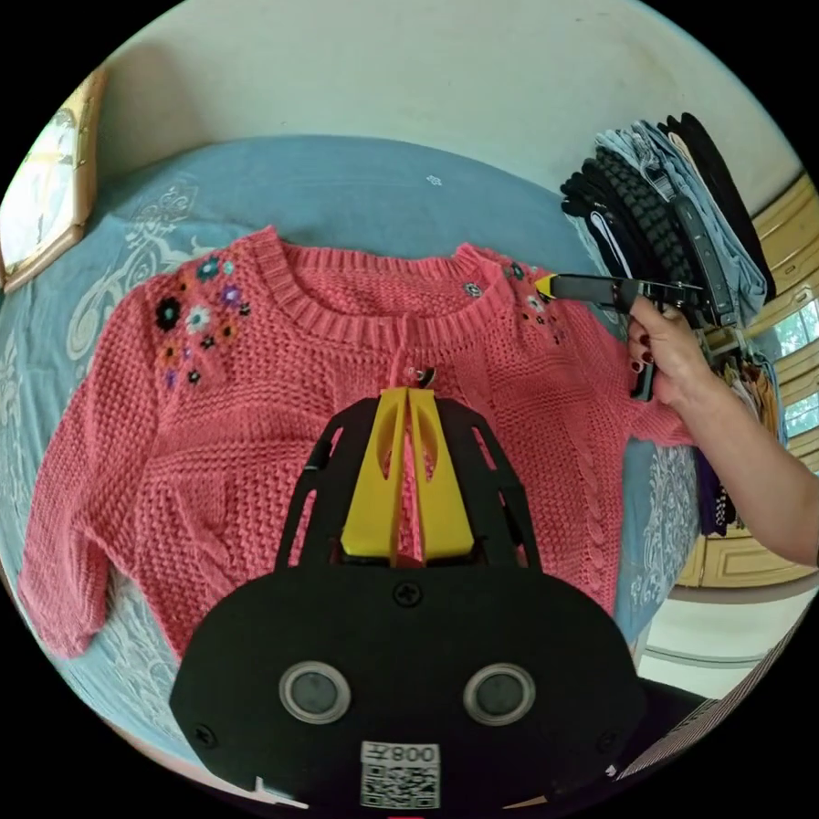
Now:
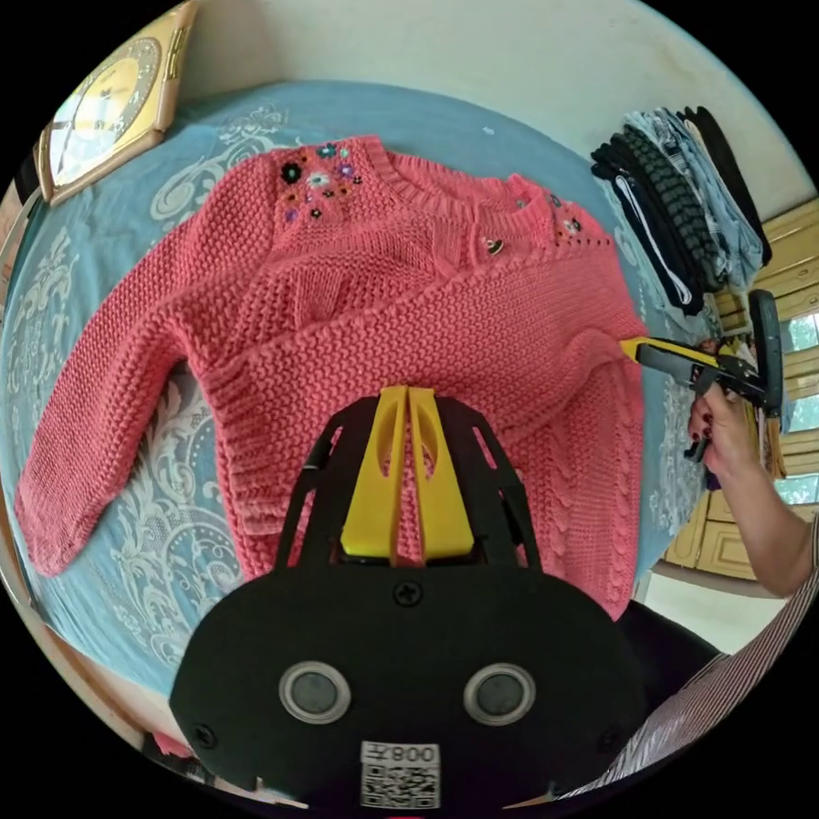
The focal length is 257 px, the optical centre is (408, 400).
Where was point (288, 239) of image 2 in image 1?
[170, 419]
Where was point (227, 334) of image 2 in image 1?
[133, 545]
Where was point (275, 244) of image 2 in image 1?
[160, 422]
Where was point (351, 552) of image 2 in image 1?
on the gripper
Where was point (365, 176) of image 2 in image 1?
[254, 301]
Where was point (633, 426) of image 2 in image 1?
[609, 544]
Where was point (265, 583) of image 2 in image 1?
on the gripper
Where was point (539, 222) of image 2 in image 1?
[497, 315]
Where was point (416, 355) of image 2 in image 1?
hidden
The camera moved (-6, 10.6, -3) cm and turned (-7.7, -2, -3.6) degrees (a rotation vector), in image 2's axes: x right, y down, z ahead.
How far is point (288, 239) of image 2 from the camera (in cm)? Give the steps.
In image 1: (170, 419)
Lens distortion: too large to triangulate
Depth ≈ 15.8 cm
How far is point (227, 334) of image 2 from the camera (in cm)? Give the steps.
In image 1: (133, 545)
Lens distortion: too large to triangulate
Depth ≈ 12.9 cm
